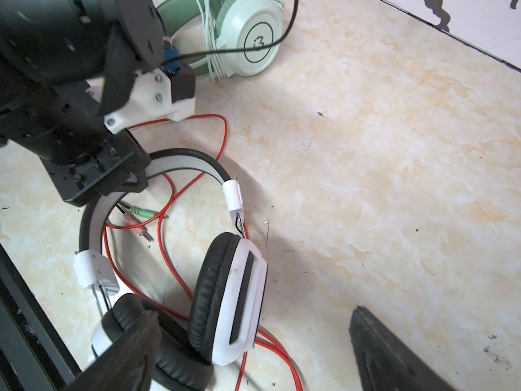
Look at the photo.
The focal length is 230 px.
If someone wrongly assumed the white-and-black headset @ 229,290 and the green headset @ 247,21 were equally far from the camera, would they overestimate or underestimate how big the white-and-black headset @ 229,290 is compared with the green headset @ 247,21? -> overestimate
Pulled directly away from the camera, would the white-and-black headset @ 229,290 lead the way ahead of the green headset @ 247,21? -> no
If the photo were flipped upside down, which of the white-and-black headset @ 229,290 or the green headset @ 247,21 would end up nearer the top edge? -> the white-and-black headset
